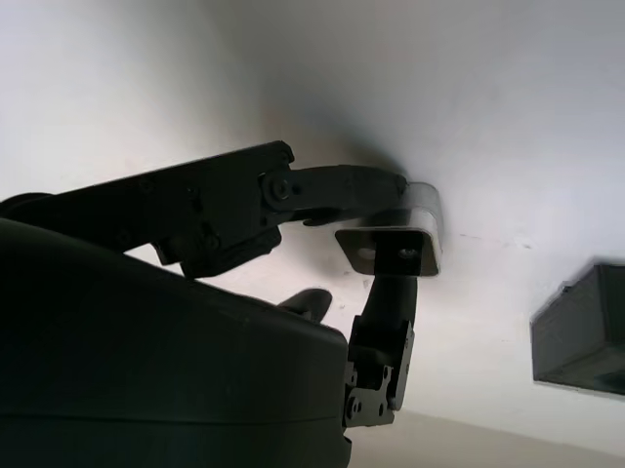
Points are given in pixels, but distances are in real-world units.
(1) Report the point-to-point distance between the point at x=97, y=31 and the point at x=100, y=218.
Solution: Around 9.2 centimeters.
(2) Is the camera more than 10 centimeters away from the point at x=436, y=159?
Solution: Yep
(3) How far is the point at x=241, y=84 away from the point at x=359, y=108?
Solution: About 4.1 centimeters.
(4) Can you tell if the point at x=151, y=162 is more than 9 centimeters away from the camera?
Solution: Yep
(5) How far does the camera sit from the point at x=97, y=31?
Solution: The depth is 12.6 centimeters.
